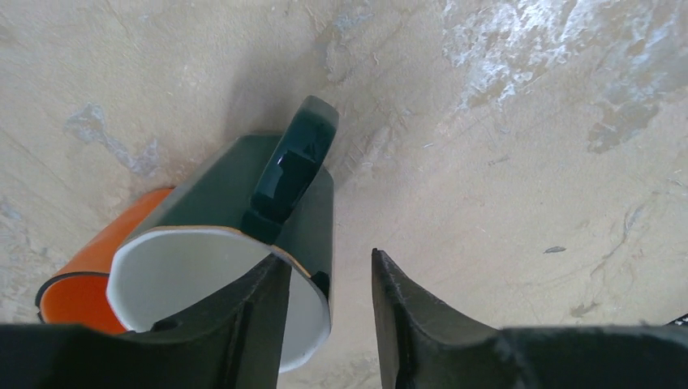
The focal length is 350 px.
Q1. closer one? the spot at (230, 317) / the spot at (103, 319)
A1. Pretty sure it's the spot at (230, 317).

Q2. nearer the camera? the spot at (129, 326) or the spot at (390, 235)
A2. Should be the spot at (129, 326).

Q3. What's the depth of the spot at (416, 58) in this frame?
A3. 18.3 centimetres, roughly.

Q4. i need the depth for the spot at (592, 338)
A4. Looks like 3.3 centimetres.

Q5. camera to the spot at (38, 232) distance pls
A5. Depth: 26.5 centimetres.

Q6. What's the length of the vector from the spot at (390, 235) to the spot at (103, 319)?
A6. Around 19.1 centimetres, point to point.

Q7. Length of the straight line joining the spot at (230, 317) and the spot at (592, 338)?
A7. Around 6.7 centimetres.

